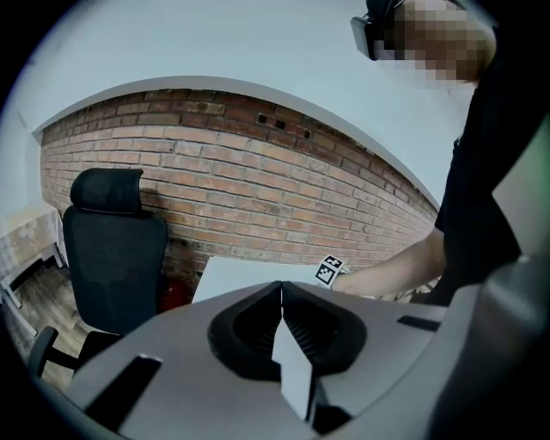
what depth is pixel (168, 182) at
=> It's about 17.2 in away.
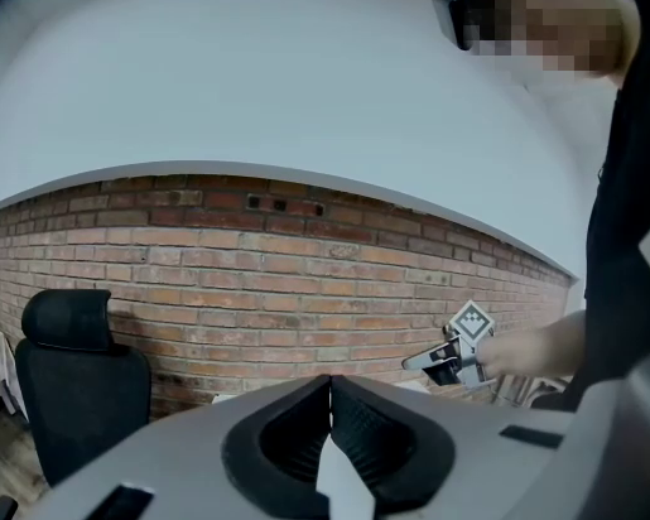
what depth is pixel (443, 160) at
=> It's about 20.6 in away.
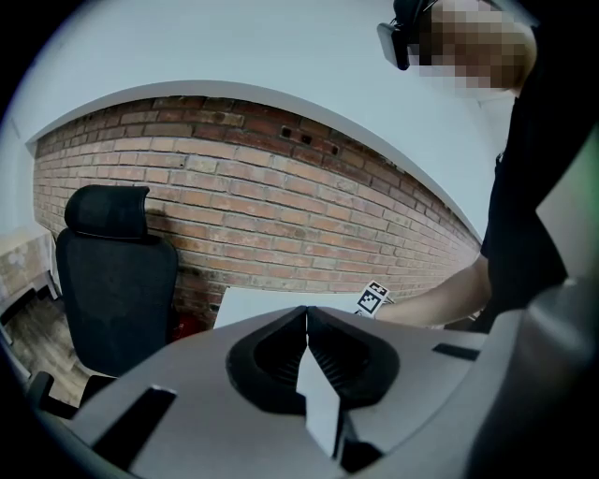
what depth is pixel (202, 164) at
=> It's about 15.4 in away.
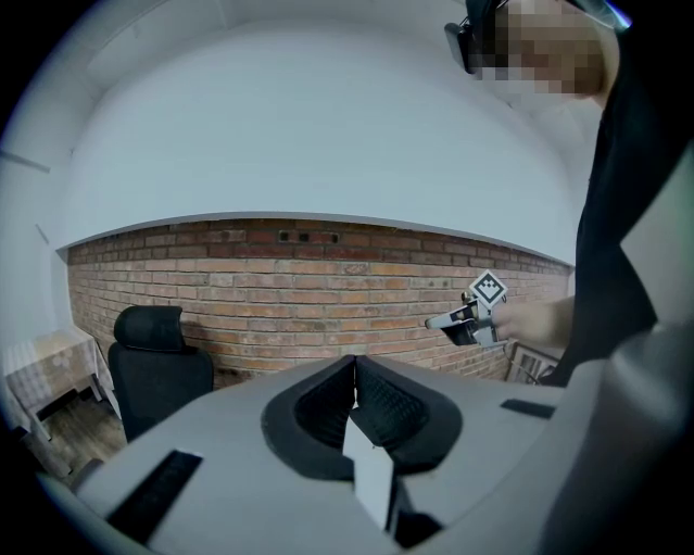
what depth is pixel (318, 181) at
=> It's about 18.3 in away.
